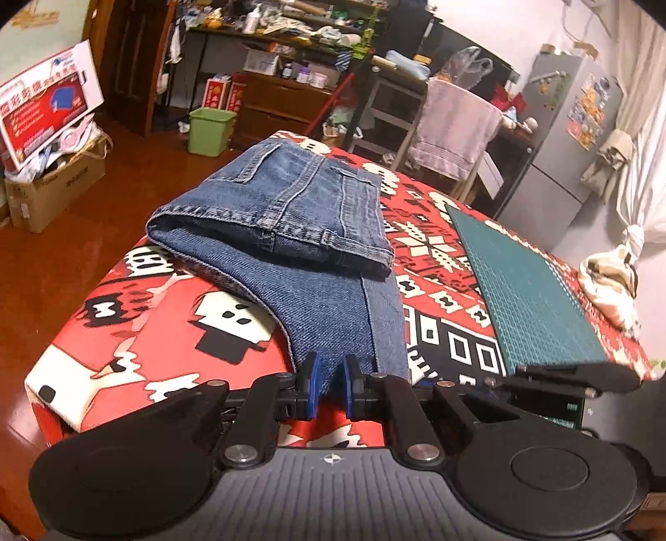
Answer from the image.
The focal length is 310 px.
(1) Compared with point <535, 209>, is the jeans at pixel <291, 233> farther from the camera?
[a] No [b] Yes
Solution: [a] No
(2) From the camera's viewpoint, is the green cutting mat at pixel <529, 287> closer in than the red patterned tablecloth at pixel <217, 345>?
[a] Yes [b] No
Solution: [b] No
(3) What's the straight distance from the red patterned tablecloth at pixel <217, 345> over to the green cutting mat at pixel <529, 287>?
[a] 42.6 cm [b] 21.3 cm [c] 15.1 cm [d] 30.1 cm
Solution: [a] 42.6 cm
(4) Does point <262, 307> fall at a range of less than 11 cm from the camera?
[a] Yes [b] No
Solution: [b] No
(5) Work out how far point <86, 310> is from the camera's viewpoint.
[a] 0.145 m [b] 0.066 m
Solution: [a] 0.145 m
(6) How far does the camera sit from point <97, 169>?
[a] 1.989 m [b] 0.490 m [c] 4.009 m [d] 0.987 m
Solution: [d] 0.987 m
